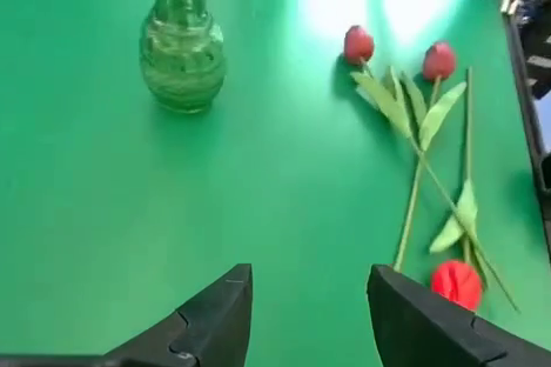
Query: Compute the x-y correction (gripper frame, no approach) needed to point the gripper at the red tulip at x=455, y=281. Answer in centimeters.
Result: right 13.7 centimeters and down 9.3 centimeters
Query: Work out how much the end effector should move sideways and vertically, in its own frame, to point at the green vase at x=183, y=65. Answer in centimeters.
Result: left 7.5 centimeters and up 6.5 centimeters
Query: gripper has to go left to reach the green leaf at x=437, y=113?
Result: no
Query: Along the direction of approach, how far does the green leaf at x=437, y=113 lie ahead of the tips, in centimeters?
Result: 30.6 centimeters
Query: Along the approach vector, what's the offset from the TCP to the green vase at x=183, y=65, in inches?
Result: 9.1 inches
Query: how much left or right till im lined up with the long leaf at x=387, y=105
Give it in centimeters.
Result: right 11.3 centimeters
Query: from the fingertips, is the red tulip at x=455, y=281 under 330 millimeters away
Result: yes
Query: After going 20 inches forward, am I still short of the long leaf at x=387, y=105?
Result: no
